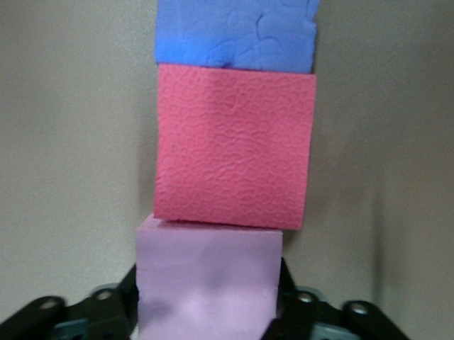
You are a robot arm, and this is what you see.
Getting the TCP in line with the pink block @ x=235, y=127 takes 13 mm to the right and 85 mm up.
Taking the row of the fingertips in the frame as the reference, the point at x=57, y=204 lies above it.
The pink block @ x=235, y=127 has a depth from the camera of 105 mm.
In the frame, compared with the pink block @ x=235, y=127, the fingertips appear lower.
